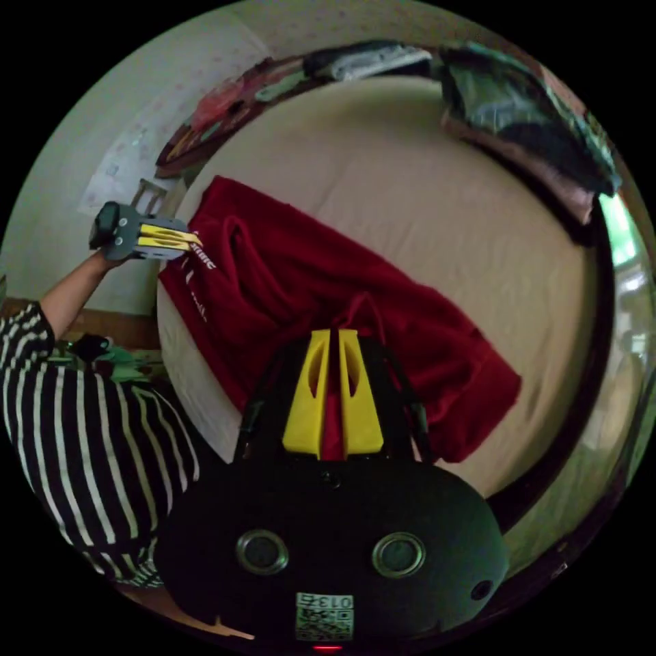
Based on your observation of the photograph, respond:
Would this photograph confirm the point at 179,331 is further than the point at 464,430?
Yes

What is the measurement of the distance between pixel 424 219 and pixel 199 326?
353mm

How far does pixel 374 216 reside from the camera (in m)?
0.201

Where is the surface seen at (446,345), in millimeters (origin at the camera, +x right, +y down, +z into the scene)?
(107, 11, 155)

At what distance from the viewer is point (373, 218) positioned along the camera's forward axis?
20.1 centimetres

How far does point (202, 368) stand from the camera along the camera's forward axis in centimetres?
28.1

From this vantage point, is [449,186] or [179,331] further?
[179,331]

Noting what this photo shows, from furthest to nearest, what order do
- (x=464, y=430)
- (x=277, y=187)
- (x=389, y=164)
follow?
1. (x=277, y=187)
2. (x=389, y=164)
3. (x=464, y=430)

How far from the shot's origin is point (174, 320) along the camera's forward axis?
0.319m

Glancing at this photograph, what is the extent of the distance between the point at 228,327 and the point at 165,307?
267 millimetres

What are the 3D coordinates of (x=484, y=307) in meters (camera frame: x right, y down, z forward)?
(0.162, -0.028, 0.160)

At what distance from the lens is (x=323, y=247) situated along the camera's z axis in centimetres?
21.1

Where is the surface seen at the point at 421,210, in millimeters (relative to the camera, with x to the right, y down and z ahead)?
(108, -144, 183)

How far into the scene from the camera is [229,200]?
27.6 centimetres

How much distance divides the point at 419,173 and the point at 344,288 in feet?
0.624

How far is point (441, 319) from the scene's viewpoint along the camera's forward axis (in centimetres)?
16.3

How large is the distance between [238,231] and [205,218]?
141 millimetres

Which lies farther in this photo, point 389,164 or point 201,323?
point 201,323

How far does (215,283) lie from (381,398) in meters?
0.254

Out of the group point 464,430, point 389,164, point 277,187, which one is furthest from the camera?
point 277,187

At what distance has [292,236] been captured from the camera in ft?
0.744

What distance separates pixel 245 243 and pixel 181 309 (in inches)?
7.64

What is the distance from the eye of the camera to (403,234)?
190mm
